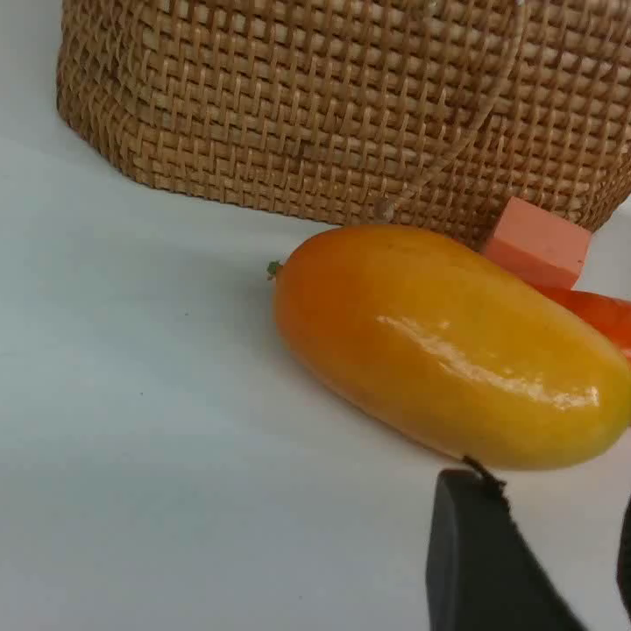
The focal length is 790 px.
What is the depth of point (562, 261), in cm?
29.3
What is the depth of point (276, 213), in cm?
33.2
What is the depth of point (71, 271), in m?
0.28
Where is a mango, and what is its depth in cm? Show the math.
Pixel: (449, 347)
Edge pixels: (292, 253), (608, 448)
Apparent size = sqrt((608 - 292)^2 + (448 - 253)^2) = 371 px
True size: about 11.3 cm
Depth = focal length * true size / apparent size = 790 * 11.3 / 371 = 24.1 cm
